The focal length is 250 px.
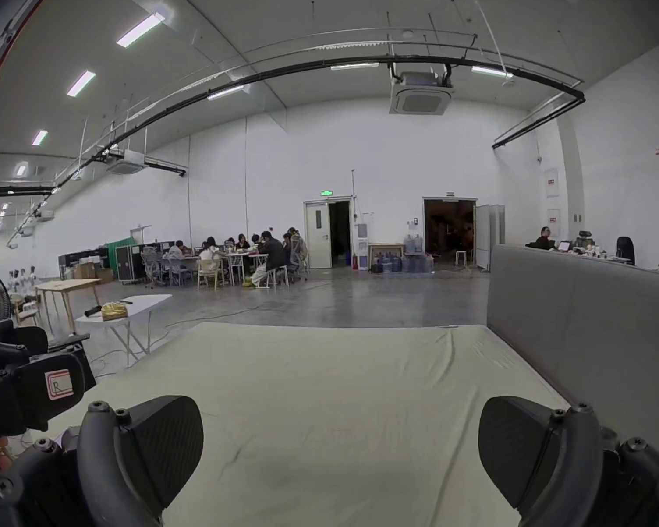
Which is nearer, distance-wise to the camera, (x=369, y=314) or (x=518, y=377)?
(x=518, y=377)

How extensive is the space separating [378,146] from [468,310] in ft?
17.190

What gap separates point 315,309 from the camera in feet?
11.996

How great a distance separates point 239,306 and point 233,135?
607.5cm

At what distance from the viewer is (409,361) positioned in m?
1.033

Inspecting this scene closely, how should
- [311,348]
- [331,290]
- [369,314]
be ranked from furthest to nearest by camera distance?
[331,290], [369,314], [311,348]

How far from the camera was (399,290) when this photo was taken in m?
4.507

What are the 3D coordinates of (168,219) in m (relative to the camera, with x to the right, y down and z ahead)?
(-5.750, -1.631, 7.705)

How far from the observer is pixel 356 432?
2.066 feet

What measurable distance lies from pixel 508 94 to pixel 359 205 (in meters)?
5.627

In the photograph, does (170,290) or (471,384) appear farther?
(170,290)

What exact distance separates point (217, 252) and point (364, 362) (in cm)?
503.7

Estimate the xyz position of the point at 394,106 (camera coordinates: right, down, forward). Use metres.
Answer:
(1.062, -2.689, 3.620)

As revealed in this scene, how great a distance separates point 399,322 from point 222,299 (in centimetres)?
315.6

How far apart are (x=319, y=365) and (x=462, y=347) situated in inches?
28.50

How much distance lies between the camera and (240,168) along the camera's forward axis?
718.5cm

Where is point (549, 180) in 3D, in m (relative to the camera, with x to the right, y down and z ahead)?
(6.373, -2.557, 5.131)

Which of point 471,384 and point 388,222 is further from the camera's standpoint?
point 388,222

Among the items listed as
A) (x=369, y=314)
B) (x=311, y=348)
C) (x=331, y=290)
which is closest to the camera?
(x=311, y=348)

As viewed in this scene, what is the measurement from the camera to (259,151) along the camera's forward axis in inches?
276.91

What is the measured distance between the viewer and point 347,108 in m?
6.442

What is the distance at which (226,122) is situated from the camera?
23.114 ft

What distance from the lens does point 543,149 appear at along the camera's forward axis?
5153mm
